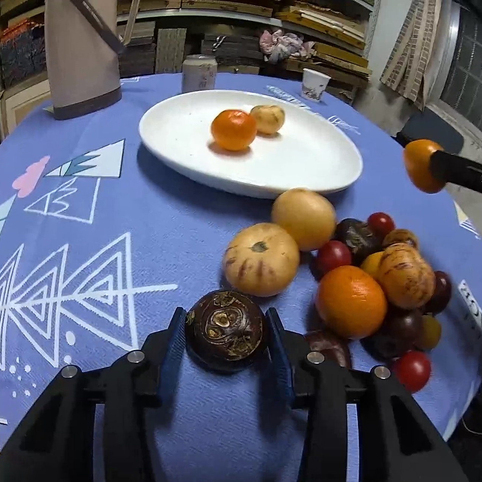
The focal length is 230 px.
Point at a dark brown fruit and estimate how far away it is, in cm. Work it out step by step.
Position in the image: (226, 327)
Endpoints: (194, 304), (256, 357)
Size in the image = √((256 − 194)² + (357 − 304)²) = 82 px
Physical size ≈ 4.0 cm
Depth = focal length × physical size ÷ size in the image = 230 × 4.0 ÷ 82 = 11.2 cm
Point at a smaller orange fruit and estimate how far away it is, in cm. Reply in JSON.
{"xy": [232, 127], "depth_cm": 20.2}
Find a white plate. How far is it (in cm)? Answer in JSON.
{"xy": [310, 154], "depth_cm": 25.3}
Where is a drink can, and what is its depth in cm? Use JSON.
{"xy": [199, 68], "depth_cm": 30.6}
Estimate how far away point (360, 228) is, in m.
0.161
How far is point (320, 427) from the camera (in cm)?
4.6
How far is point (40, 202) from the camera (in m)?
0.173
